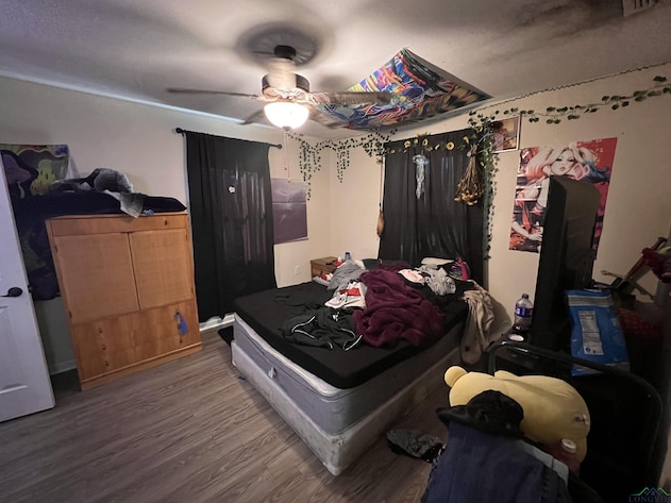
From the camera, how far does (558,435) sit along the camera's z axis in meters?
0.81

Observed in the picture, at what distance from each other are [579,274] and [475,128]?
1.76 m

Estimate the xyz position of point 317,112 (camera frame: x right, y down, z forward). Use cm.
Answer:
(-17, -134, 261)

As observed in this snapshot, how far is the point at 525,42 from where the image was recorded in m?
1.57

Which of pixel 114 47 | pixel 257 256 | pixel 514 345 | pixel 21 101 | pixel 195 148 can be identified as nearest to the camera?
pixel 514 345

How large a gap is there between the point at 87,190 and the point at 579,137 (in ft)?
12.9

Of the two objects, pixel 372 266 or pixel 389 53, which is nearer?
pixel 389 53

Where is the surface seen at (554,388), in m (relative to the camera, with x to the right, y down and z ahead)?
(0.67, 0.42, 0.83)

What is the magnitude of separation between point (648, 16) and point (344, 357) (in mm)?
2367

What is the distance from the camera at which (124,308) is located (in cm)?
231

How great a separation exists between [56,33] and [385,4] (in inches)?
70.8

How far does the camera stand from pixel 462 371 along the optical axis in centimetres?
98

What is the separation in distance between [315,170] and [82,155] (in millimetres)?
2525

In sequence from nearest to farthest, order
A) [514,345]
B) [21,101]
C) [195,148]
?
1. [514,345]
2. [21,101]
3. [195,148]

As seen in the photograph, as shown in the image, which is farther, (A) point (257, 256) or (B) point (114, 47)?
(A) point (257, 256)

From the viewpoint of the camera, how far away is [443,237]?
9.63 ft

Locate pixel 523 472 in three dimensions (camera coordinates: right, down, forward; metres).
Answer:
(0.43, 0.51, 0.63)

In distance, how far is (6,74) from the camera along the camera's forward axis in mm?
2039

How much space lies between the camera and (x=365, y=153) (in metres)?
3.62

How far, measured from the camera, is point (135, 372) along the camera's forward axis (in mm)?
2392

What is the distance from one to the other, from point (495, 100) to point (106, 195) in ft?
11.2

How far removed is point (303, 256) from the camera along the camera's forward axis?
409 cm

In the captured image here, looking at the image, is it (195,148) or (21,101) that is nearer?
(21,101)
